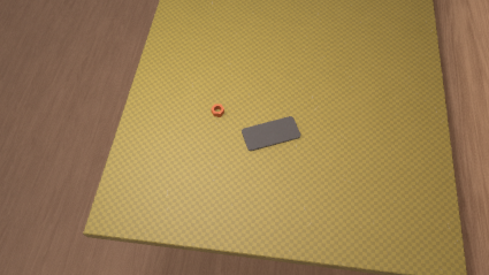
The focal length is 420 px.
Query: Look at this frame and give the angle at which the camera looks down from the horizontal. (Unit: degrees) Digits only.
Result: 58
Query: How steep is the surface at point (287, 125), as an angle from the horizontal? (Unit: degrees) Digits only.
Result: 0
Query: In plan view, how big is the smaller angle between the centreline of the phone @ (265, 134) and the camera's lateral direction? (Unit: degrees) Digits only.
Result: 17
